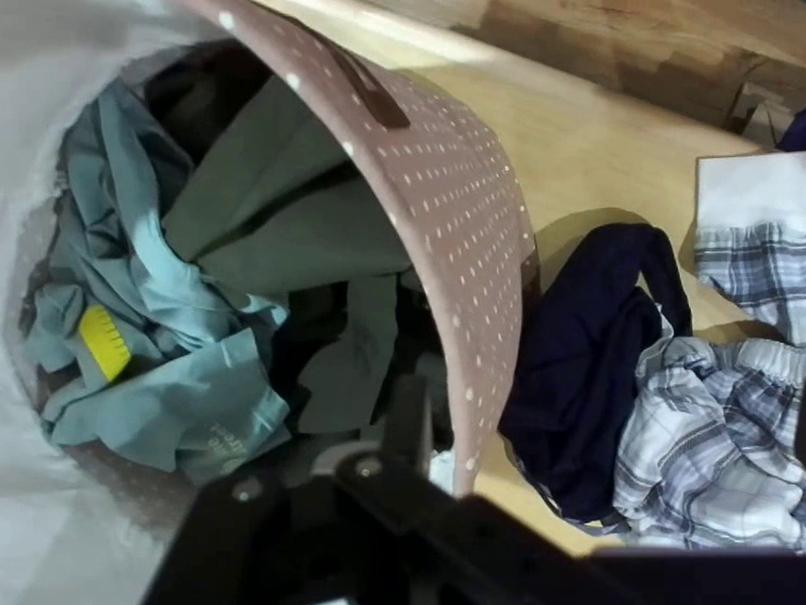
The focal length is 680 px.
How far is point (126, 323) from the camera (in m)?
0.48
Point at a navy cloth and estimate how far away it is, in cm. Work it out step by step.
Position in the image: (584, 372)
Endpoints: (536, 490), (649, 225)
Size in pixels = √((649 − 536)² + (490 − 225)²) = 288 px
Real size ≈ 27.4 cm
Distance from the camera = focal length × real size ÷ size in pixels = 680 × 27.4 ÷ 288 = 64.7 cm
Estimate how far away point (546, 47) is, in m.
1.09
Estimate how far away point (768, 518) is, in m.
0.62
